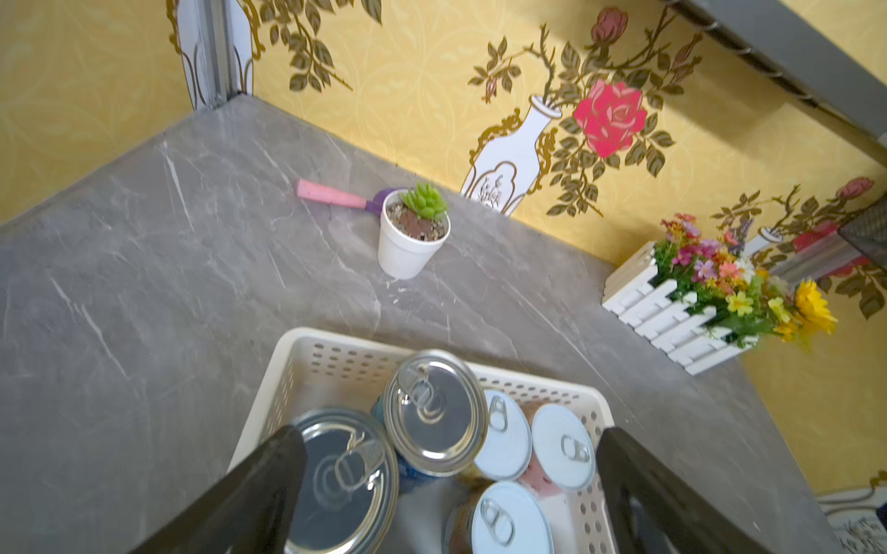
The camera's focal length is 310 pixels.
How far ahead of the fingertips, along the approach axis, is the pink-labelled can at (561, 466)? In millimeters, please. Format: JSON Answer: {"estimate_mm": 124}
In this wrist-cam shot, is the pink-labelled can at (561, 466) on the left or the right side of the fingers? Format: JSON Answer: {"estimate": "right"}
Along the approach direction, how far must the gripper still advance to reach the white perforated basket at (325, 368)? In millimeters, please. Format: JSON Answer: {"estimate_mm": 163}
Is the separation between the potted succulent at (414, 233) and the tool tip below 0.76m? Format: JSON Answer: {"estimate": true}
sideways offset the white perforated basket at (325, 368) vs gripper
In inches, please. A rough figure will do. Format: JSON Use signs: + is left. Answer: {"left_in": 5}
